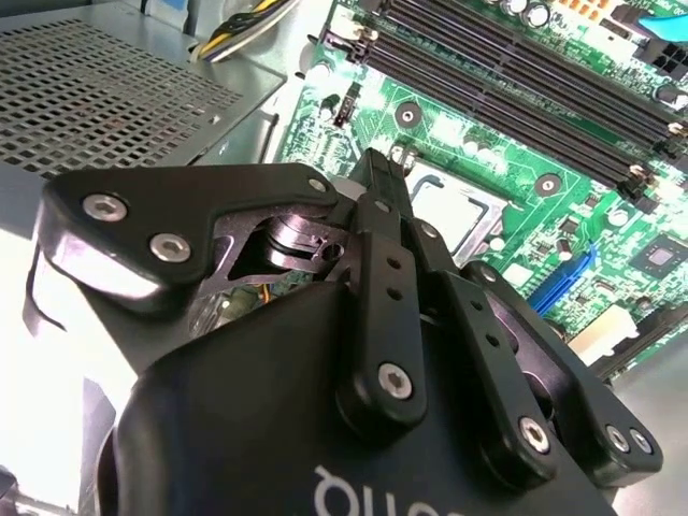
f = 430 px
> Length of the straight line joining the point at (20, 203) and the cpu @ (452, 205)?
Just about 17.4 cm.
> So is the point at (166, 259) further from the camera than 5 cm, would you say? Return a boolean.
true
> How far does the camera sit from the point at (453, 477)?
6.8 cm, roughly.
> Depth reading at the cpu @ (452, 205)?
It's roughly 21.2 cm from the lens.
